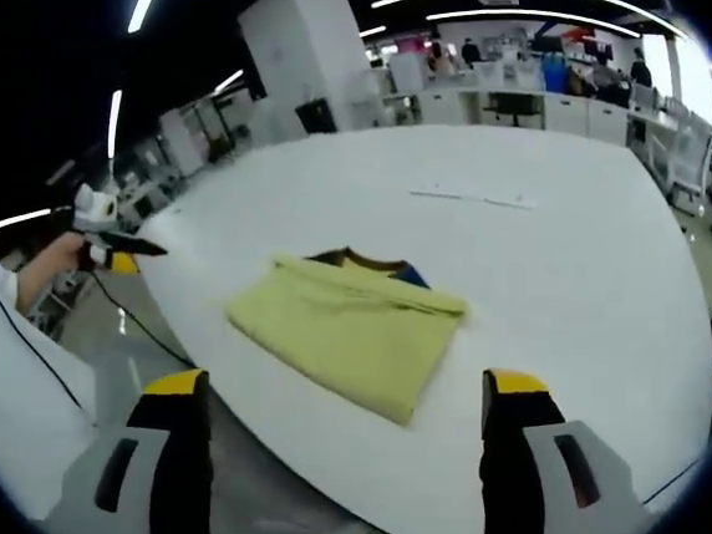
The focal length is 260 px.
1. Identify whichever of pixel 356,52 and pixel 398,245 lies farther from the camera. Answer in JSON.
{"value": "pixel 356,52"}
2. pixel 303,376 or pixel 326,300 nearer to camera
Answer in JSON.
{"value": "pixel 303,376"}
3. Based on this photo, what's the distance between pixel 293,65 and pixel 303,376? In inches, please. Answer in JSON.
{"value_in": 130.5}
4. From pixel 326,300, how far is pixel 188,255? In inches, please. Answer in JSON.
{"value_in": 23.2}
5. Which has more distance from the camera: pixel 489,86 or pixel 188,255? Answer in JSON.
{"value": "pixel 489,86"}
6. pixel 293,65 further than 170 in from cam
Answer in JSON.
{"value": false}
